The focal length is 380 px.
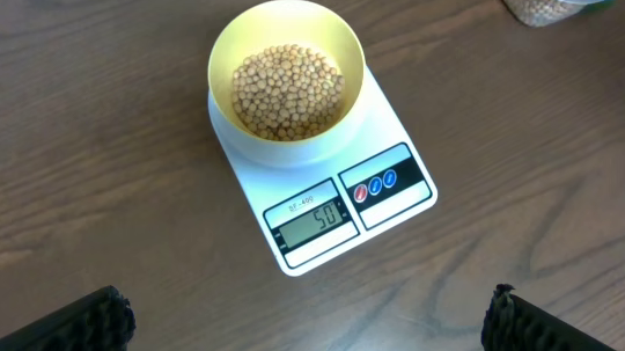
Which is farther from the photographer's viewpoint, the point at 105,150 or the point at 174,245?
the point at 105,150

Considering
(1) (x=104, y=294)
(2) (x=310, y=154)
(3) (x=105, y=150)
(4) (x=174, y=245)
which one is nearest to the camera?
(1) (x=104, y=294)

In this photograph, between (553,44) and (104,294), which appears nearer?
(104,294)

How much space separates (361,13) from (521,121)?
0.19m

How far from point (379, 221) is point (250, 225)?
0.11m

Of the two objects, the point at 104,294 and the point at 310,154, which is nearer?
the point at 104,294

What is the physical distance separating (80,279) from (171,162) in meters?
0.13

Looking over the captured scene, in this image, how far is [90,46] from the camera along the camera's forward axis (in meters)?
0.38

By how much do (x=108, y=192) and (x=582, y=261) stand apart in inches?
17.07

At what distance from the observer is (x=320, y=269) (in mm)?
329

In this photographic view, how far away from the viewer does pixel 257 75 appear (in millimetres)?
316

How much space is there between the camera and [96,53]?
0.38 metres

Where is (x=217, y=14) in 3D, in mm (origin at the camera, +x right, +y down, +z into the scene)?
(-99, -167, 392)

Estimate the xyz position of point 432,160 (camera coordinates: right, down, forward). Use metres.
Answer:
(0.112, -0.014, 0.353)

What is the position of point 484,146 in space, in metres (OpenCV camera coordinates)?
(0.163, -0.027, 0.356)

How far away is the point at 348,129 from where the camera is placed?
1.042ft

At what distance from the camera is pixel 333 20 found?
29.7 centimetres

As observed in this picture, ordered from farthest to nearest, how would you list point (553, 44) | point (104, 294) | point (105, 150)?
point (553, 44) > point (105, 150) > point (104, 294)

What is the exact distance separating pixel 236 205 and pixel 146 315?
0.12 metres

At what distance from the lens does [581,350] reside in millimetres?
64

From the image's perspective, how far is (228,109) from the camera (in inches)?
11.79

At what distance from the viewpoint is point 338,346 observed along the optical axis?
12.33 inches
